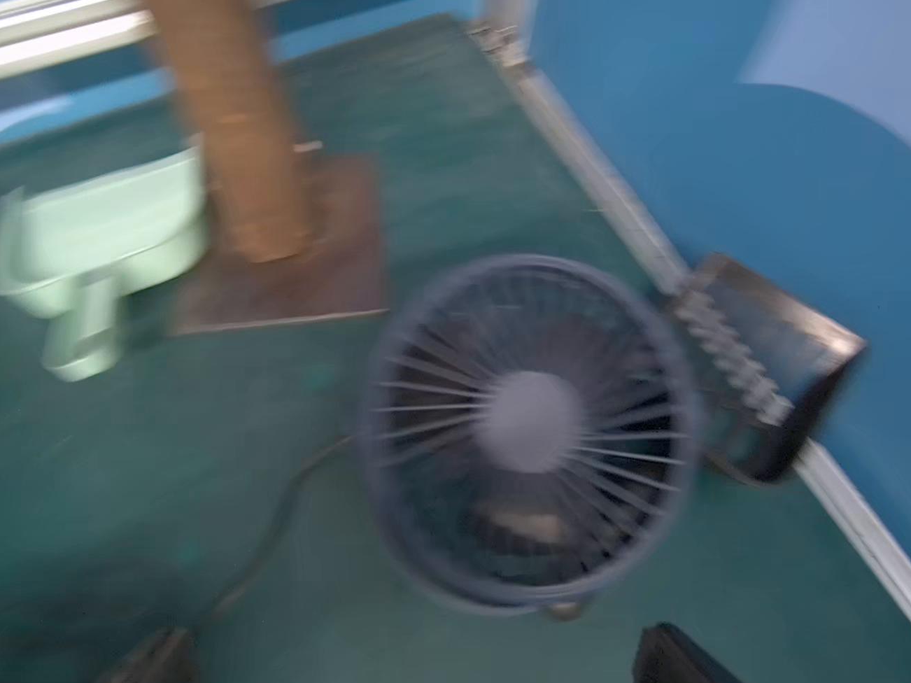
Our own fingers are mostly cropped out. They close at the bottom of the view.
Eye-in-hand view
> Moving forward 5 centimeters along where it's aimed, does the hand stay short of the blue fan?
yep
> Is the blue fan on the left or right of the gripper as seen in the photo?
right
